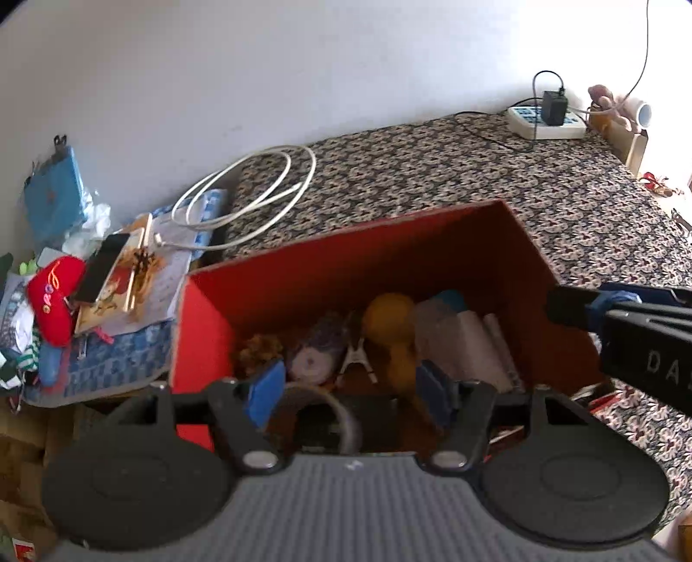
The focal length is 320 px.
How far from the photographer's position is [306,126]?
1.921 ft

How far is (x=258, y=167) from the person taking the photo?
22.68 inches

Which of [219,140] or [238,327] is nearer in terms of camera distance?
[238,327]

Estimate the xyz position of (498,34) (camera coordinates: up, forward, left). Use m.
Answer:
(0.511, 0.450, -0.283)

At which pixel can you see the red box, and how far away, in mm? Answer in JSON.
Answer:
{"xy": [346, 268], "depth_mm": 286}

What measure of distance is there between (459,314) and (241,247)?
31.8 cm

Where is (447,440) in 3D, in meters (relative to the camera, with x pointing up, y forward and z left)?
(-0.035, 0.067, -0.021)

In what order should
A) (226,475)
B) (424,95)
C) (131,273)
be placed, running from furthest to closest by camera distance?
1. (424,95)
2. (131,273)
3. (226,475)

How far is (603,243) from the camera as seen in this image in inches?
13.96

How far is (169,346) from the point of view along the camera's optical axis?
1.241ft

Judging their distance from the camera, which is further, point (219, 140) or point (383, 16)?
point (219, 140)

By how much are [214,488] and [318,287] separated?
25.5 cm

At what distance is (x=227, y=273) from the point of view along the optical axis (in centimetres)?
26.2

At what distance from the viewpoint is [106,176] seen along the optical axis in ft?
1.76

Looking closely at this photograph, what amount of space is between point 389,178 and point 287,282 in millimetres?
288

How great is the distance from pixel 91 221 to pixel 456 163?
76.8 centimetres

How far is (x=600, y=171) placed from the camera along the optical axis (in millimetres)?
438

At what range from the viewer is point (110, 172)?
0.54 m
